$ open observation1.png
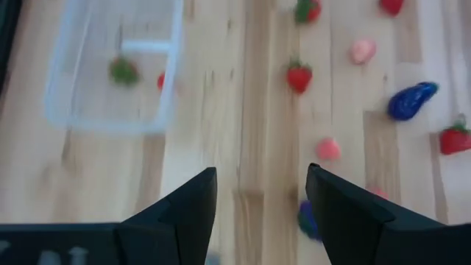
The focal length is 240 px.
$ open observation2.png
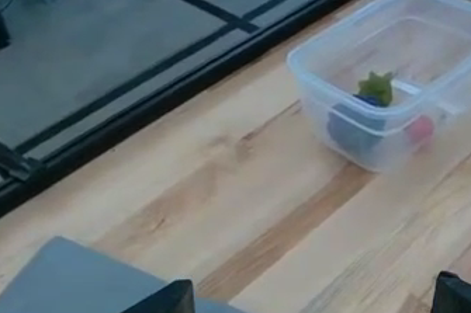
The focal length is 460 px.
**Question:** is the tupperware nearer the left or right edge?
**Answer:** Right

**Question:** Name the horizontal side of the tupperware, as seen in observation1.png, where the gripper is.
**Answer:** Right

